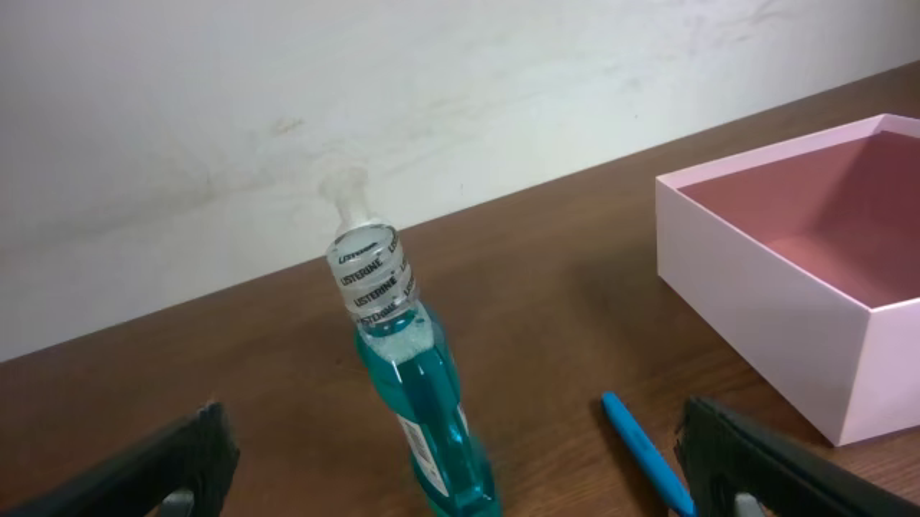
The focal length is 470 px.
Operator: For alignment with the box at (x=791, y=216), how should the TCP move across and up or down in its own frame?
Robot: right: 28.0 cm, down: 6.8 cm
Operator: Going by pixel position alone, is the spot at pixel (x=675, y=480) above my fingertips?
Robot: no
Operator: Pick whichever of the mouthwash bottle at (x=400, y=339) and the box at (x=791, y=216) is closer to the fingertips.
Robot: the mouthwash bottle
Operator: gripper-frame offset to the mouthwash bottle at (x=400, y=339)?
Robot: left: 2.5 cm, down: 4.3 cm, forward: 8.8 cm
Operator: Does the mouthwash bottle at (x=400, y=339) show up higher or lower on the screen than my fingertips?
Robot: higher
